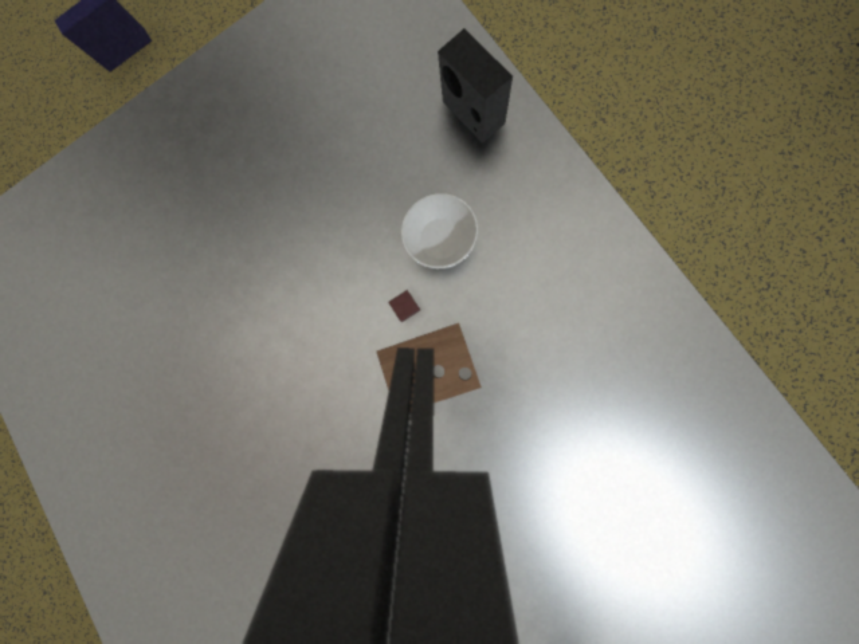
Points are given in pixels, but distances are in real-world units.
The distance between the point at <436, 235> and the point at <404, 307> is 10.6 cm.
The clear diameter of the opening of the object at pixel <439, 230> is 9.0 cm.
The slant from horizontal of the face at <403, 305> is 0°.
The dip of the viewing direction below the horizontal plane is 82°.
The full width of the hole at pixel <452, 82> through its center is 3.8 cm.
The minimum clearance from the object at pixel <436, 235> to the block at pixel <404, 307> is 3.7 cm.
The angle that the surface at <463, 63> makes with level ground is 1°.
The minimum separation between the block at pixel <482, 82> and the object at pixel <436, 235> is 9.4 cm.
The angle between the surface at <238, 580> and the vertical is 90°.
